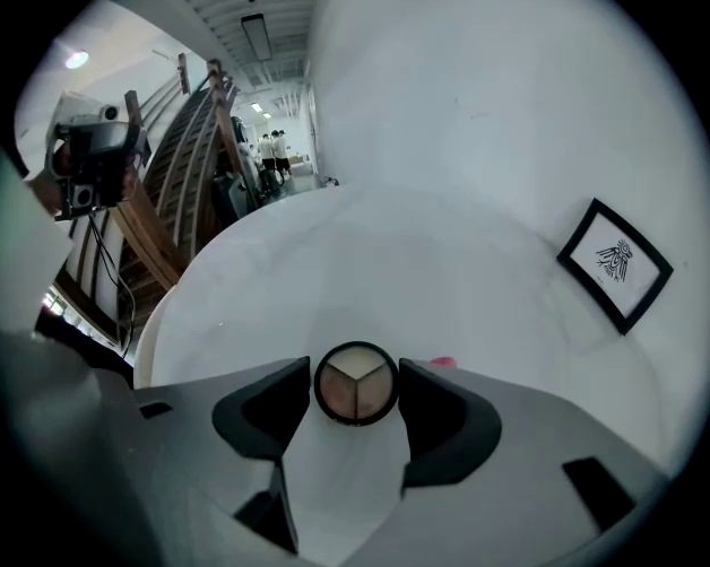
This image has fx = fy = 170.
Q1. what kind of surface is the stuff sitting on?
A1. it's a smooth white tabletop with a rounded edge.

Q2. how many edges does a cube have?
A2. 12 edges

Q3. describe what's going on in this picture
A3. a gripper with black-tipped jaws is positioned around a small round case split into three sections, over a white table. a black-framed line drawing is off to the right, and a wooden staircase and a few people can be seen in the background on the left.

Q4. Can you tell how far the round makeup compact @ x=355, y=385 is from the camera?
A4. 8.3 centimetres

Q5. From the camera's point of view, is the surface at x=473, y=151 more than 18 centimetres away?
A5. yep

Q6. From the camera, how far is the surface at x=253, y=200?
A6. 218.9 centimetres

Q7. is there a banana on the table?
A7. no, there isn't one

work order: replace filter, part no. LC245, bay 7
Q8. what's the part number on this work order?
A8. LC245

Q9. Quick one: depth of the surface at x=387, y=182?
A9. 68.9 centimetres

